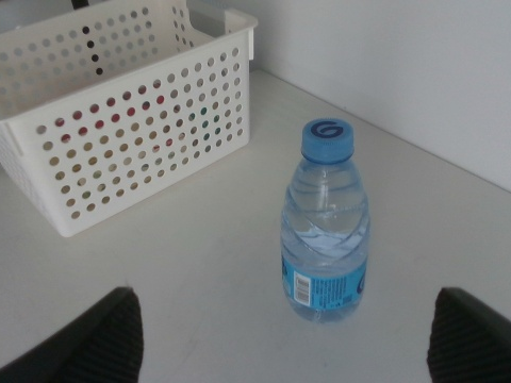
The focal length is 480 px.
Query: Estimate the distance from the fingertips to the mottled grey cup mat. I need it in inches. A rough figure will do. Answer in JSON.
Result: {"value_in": null}
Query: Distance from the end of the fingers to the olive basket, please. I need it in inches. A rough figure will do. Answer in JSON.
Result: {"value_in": null}
